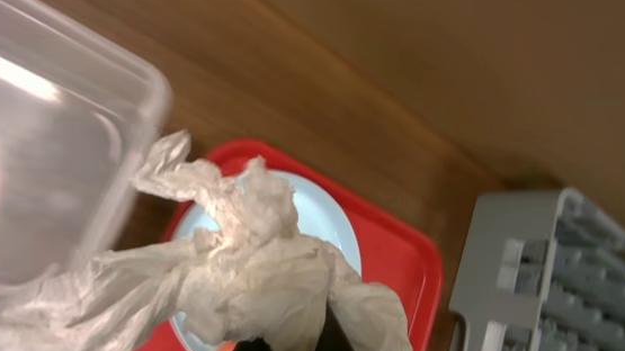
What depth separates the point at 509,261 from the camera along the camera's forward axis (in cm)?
41.2

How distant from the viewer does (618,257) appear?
0.509 metres

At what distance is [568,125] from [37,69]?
0.480 m

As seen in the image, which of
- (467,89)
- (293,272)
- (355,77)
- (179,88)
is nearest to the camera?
(293,272)

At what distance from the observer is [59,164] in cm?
27.5

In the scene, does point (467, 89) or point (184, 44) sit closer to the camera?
point (184, 44)

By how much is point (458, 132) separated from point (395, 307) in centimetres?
40.7

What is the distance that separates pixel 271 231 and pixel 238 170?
0.258 meters

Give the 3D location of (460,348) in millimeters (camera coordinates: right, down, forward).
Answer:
(167, 196, 414)

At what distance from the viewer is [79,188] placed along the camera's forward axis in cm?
27.9

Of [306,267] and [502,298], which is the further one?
[502,298]

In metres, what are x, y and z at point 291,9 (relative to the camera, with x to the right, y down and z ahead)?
(-0.022, -0.171, 0.378)

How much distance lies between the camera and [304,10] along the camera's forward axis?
372mm

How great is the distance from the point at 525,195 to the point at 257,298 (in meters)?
0.448

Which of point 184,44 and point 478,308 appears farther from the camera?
point 478,308

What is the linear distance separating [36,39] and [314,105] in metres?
0.246

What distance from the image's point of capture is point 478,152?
479mm

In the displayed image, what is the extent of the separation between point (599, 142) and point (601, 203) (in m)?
0.139

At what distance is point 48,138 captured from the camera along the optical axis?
0.274 metres

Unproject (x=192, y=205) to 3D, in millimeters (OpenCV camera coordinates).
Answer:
(-102, 25, 304)

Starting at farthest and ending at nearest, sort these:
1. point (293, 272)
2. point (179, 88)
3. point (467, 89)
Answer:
point (467, 89)
point (179, 88)
point (293, 272)

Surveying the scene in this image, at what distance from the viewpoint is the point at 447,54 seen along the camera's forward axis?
35.2cm

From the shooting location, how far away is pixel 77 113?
0.285 meters
